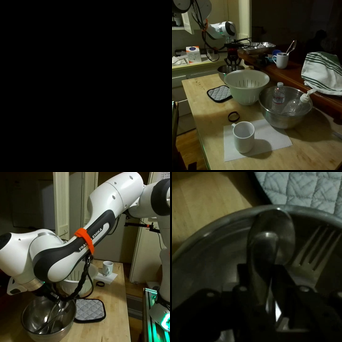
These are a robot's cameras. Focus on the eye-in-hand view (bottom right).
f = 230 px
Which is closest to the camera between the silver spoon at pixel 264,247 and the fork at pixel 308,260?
The silver spoon.
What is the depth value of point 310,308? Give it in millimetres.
Approx. 108 millimetres.
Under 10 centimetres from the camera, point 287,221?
No.
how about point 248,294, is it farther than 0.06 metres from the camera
Yes.
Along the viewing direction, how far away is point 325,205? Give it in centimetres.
Approx. 30.2 centimetres.
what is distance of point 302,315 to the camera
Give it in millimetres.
Approx. 113 millimetres.
